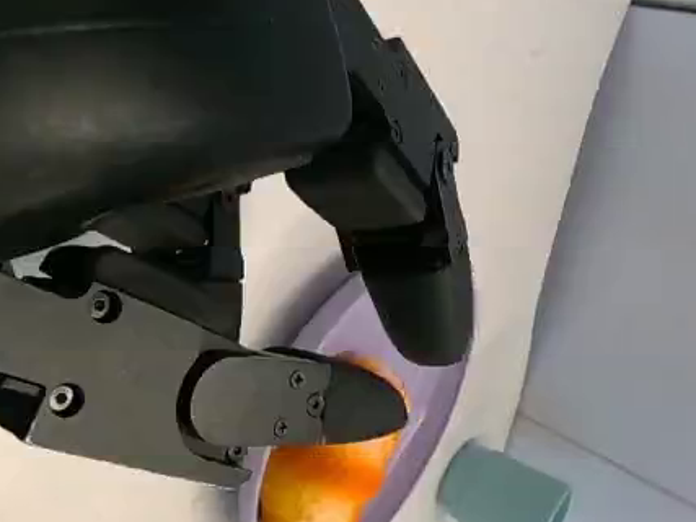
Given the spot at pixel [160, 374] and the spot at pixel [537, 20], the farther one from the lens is the spot at pixel [537, 20].
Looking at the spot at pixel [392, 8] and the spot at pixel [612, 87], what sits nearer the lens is the spot at pixel [392, 8].
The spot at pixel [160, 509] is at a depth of 0.261 meters.
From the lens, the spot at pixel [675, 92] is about 0.507 meters away.
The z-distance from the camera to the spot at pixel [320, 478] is 0.281 meters.
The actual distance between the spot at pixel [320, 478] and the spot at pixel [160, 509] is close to 0.069 meters.
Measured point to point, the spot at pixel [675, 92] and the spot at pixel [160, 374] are 0.520 meters apart.
